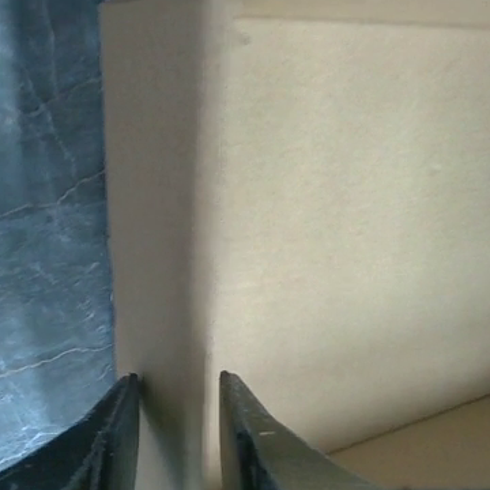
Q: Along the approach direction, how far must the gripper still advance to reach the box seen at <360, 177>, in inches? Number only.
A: 2.9
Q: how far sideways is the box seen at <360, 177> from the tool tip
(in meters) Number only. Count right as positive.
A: 0.062
